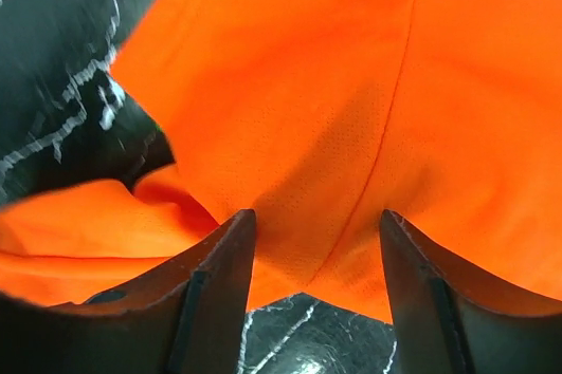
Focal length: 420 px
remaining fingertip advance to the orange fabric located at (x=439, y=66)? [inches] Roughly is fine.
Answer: 2 inches
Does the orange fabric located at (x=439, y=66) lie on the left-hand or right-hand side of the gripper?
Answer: Right
